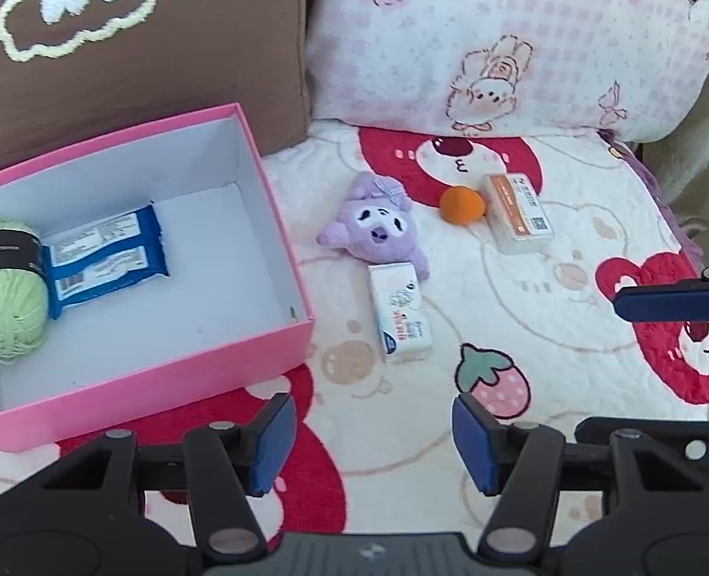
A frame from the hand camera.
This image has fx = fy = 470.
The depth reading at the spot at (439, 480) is 36.5 cm.
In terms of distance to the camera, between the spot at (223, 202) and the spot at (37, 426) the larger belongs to the spot at (223, 202).
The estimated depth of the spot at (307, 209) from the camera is 46.0 cm.
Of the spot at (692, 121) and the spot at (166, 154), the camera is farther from the spot at (692, 121).
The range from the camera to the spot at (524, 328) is 44.2 cm.
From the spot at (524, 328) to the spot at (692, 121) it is 64.3 cm.
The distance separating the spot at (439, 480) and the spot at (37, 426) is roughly 31.6 cm.
